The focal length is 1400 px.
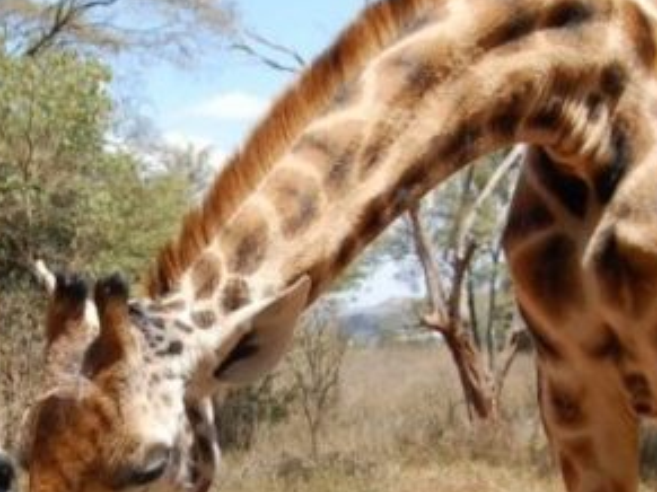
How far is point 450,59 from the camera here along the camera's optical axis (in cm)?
342

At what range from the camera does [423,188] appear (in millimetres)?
3351

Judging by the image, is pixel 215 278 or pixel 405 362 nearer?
pixel 215 278

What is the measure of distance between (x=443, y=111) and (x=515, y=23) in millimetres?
308

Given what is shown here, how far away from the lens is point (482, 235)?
24.5 metres

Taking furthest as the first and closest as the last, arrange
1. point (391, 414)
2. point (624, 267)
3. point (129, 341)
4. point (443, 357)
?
point (443, 357) > point (391, 414) > point (624, 267) > point (129, 341)

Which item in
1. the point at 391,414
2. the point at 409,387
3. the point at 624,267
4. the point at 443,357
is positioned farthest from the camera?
the point at 443,357

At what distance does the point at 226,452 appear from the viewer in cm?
1790

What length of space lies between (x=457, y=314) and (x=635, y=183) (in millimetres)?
13766

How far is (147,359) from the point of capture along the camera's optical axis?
2.76 metres

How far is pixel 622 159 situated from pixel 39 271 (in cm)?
141

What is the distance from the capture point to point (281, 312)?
287 cm

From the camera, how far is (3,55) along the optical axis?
17396mm

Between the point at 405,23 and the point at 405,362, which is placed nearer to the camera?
the point at 405,23

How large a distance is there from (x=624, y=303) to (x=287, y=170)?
840mm

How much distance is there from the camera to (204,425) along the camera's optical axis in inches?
114

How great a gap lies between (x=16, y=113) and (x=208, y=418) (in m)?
14.0

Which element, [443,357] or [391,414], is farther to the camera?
[443,357]

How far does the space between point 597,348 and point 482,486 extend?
10.2 metres

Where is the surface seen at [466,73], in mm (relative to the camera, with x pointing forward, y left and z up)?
(3423, -316, 405)

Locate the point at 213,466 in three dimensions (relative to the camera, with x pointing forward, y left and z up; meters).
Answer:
(2.95, 0.24, -0.47)

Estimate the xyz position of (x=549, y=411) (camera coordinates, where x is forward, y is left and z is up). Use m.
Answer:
(3.85, -0.58, -0.45)

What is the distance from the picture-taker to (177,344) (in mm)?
2829
